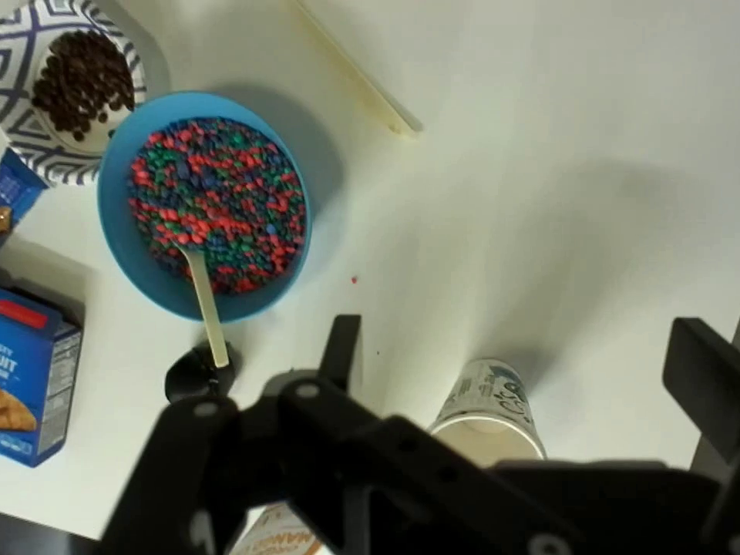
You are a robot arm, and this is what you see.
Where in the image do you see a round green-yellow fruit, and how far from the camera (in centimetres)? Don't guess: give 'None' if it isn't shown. None
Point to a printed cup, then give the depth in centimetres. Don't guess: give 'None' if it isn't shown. [489, 393], 39.2 cm
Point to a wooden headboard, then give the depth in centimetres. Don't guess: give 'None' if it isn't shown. None
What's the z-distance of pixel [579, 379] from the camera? ~45.9 cm
